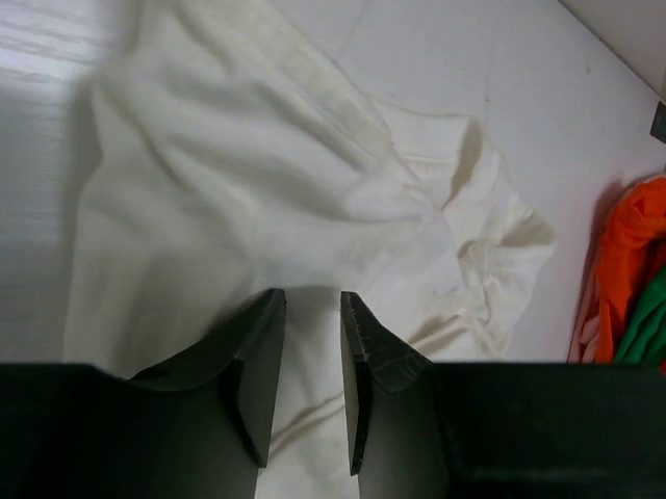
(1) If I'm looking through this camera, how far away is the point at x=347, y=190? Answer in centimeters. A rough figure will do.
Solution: 15
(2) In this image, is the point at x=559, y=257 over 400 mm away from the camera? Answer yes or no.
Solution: no
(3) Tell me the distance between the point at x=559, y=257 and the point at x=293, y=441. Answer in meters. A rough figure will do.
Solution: 0.27
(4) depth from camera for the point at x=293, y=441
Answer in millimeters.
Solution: 171
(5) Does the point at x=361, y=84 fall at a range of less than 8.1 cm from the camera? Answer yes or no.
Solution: no
